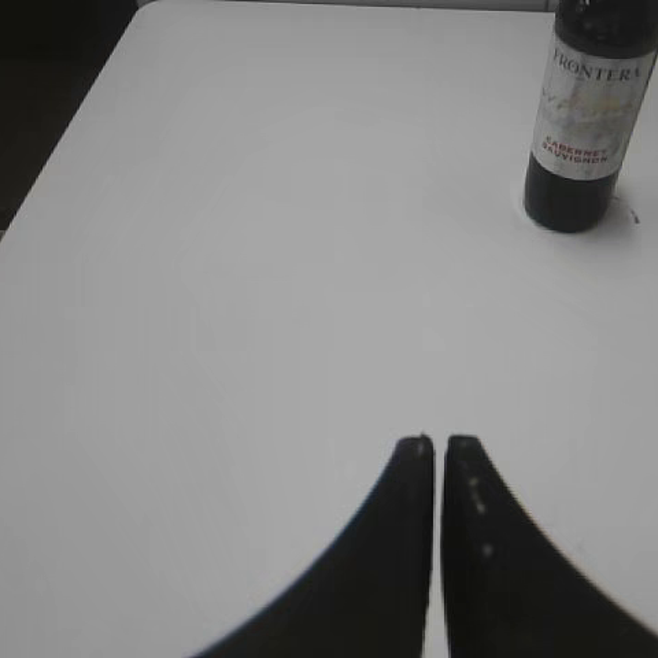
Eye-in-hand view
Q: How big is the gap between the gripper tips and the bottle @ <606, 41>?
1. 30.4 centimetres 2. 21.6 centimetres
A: 1
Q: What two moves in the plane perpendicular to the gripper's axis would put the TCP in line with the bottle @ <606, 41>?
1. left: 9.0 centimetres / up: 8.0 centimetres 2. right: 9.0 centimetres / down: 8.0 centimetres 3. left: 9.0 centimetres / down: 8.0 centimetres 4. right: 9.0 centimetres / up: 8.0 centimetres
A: 4
